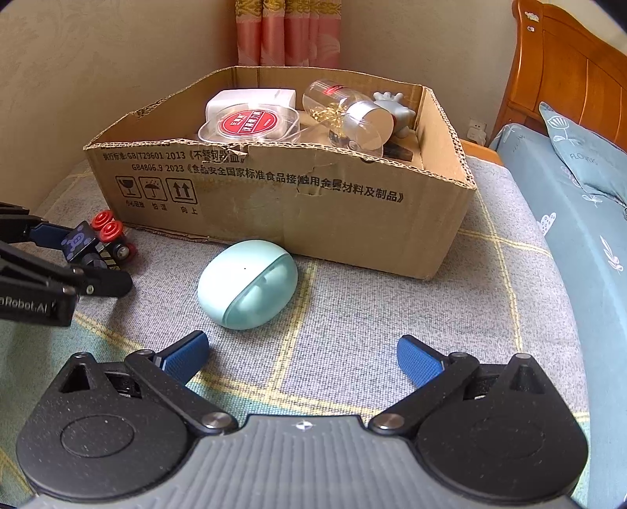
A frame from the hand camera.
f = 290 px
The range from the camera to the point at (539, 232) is 22 cm.
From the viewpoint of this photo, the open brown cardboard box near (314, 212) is 15 cm away.
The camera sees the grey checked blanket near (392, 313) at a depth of 16 cm.
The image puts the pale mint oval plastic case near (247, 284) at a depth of 14 cm.
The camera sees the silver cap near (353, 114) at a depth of 20 cm.
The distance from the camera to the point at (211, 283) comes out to 15 cm.
